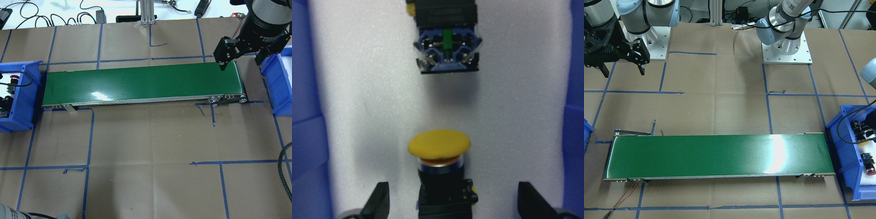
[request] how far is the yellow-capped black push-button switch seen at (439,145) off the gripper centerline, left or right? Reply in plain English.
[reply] Maybe 1.2 cm to the left.
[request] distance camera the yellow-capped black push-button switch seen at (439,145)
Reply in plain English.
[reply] Maybe 12.9 cm.
